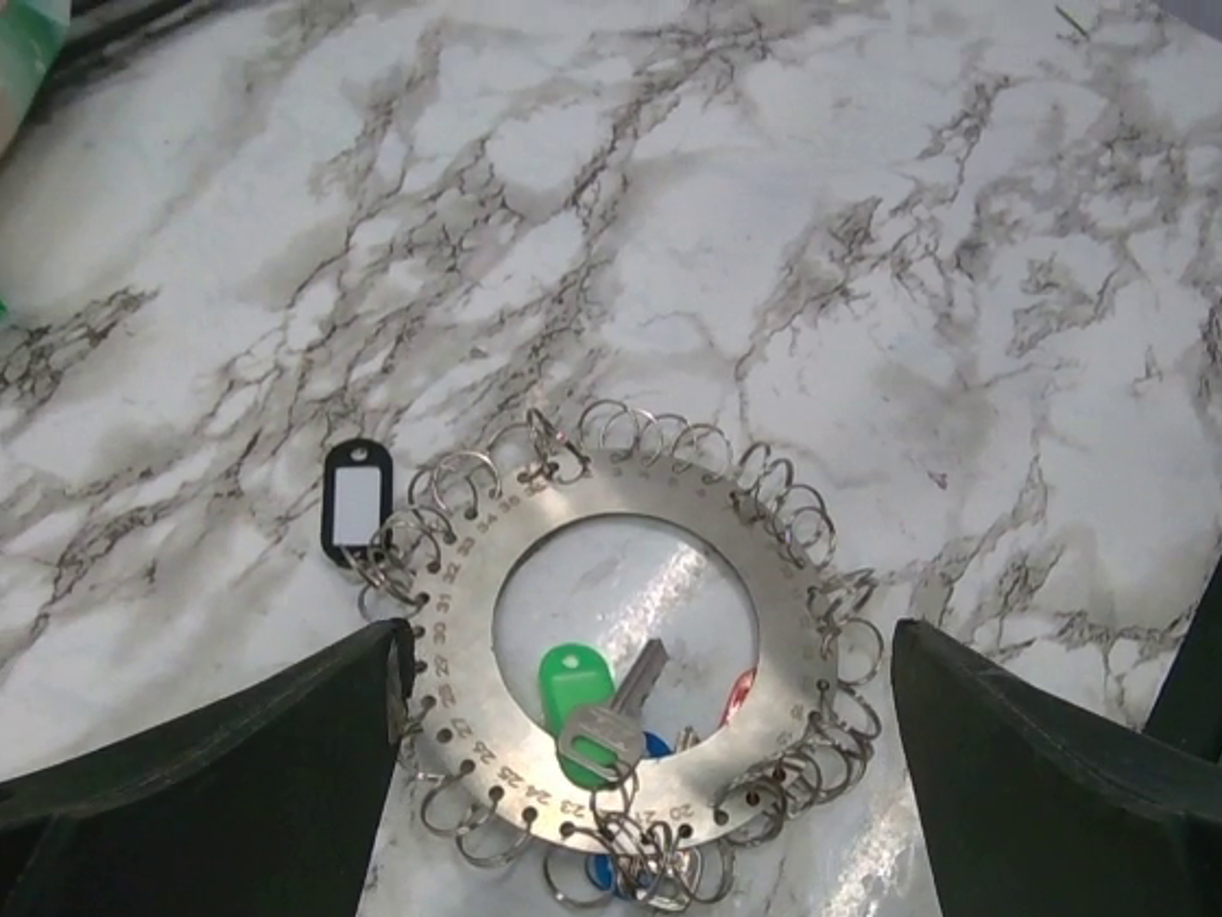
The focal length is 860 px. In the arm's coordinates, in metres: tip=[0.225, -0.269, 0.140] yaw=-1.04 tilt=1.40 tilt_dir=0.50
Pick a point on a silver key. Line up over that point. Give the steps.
Silver key: pixel (609, 725)
Where the gripper would land: (602, 795)
Offset right in the image ≈ 0.001 m
Offset up in the image ≈ 0.020 m
Image right, in the arm's axes = (cos(yaw), sin(yaw)) = (cos(-1.04), sin(-1.04)) = (0.506, -0.862)
Image up, in the arm's axes = (-sin(yaw), cos(yaw)) = (0.862, 0.506)
Move = offset right · image right + offset up · image up = 0.001 · (0.506, -0.862) + 0.020 · (0.862, 0.506) = (0.018, 0.009) m
Goal = tip + move = (0.225, -0.269) + (0.018, 0.009) = (0.243, -0.260) m
Length of the move = √(0.018² + 0.009²) = 0.02012 m
Lined up before moving (within 0.02 m)? 0.02012 ≥ 0.02, so no
